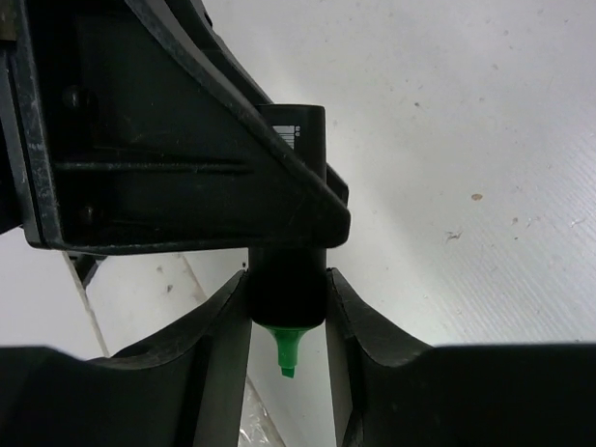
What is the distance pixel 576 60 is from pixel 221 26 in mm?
257

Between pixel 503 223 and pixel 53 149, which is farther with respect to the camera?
pixel 503 223

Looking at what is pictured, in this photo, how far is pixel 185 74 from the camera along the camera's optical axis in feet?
0.32

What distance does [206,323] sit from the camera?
91 millimetres

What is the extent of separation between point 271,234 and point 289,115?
0.04 meters

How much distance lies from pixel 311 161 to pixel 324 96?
0.18 m

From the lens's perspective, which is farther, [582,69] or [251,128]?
[582,69]

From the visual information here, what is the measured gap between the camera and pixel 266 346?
0.28 metres

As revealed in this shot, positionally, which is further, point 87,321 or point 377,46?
point 87,321

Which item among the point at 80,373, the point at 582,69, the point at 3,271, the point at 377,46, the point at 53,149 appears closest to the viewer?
the point at 80,373

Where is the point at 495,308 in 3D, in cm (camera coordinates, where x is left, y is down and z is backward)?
(-11.4, 4.9, -21.7)

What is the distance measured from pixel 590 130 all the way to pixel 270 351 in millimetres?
242

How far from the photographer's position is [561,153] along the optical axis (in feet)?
0.68

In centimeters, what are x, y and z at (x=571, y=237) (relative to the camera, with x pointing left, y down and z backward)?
(-14.8, 0.7, -20.2)

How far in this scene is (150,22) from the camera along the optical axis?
86 millimetres

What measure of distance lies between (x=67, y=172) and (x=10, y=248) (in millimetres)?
446

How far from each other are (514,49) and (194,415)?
0.25 m

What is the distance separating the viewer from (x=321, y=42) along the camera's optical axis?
27.8cm

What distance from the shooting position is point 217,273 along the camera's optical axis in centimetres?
30.8

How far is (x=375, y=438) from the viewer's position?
53 mm

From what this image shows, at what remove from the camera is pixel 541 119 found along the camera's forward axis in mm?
212

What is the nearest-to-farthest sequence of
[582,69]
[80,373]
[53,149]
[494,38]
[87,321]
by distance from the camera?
[80,373]
[53,149]
[582,69]
[494,38]
[87,321]

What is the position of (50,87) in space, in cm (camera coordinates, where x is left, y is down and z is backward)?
(5.7, -3.2, -8.9)
